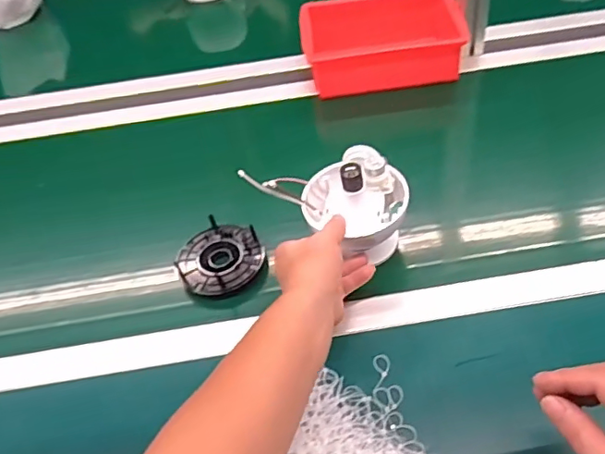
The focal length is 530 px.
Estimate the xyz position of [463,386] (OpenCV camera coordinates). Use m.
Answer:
(0.164, 0.162, 0.509)

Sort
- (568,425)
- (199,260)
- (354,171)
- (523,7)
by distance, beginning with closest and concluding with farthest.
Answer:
(568,425)
(354,171)
(199,260)
(523,7)

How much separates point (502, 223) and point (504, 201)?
42.4 centimetres

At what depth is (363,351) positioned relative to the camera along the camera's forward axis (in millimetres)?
538

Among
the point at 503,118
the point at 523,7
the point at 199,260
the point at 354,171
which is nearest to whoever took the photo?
the point at 354,171

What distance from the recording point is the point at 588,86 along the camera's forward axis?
84.5cm

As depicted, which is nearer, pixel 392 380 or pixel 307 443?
pixel 307 443

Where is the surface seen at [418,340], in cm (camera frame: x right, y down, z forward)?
(12.3, 11.9, 53.5)

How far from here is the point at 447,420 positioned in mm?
497

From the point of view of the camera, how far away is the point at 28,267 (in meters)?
1.528

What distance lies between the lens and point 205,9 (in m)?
1.183

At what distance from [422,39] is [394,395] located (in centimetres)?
58.3

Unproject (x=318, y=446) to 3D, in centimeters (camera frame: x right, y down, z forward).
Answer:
(1.6, 19.2, 45.1)

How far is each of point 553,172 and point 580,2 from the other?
0.504m

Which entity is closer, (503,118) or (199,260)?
(199,260)

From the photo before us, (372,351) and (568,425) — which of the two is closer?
(568,425)

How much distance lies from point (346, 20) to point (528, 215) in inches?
17.68

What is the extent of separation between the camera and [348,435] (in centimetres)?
46.1

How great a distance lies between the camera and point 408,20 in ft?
2.838

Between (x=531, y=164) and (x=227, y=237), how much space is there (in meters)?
0.612

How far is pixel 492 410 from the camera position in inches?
19.62

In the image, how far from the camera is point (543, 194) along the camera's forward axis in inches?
38.30

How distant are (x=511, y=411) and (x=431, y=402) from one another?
8.0cm
